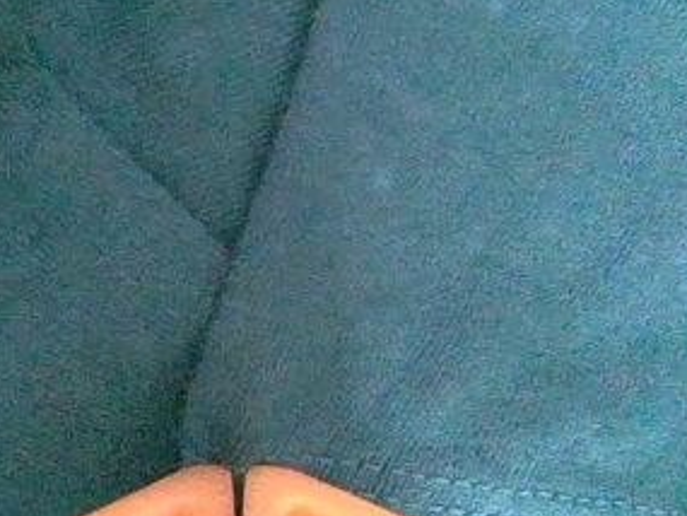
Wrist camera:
Camera-to-green cloth at pixel (237,387) range?
(A) 64.9 cm
(B) 17.9 cm
(C) 9.4 cm
(D) 34.1 cm
Answer: (C)
Camera-to-spot at (630,488) range?
(A) 53.8 cm
(B) 10.5 cm
(C) 18.1 cm
(D) 31.2 cm
Answer: (B)
Camera-to-spot at (451,215) range?
(A) 54.9 cm
(B) 16.9 cm
(C) 9.4 cm
(D) 30.5 cm
Answer: (C)
Camera-to-spot at (507,73) range?
(A) 15.2 cm
(B) 9.2 cm
Answer: (B)
Camera-to-spot at (562,254) range?
(A) 9.7 cm
(B) 2.6 cm
(C) 5.1 cm
(D) 1.4 cm
Answer: (A)
Camera-to-spot at (589,145) range?
(A) 9.5 cm
(B) 18.9 cm
Answer: (A)
How far does the camera sit from the spot at (613,223)?
(A) 17.0 cm
(B) 9.8 cm
Answer: (B)
